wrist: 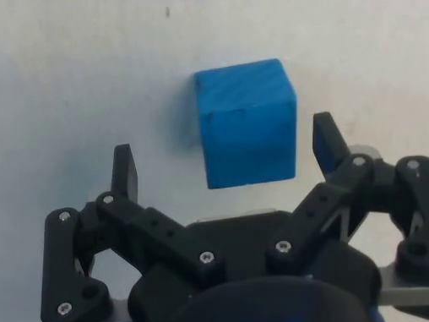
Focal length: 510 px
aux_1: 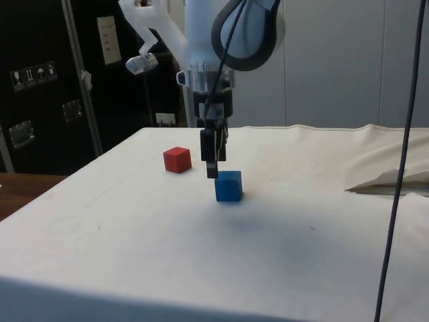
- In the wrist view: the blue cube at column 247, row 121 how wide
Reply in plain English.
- A gripper closing on the blue cube at column 247, row 121 needs an opening of about 1.9 inches.
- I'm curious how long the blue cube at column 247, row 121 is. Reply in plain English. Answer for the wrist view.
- End to end, the blue cube at column 247, row 121 spans about 2.7 inches.
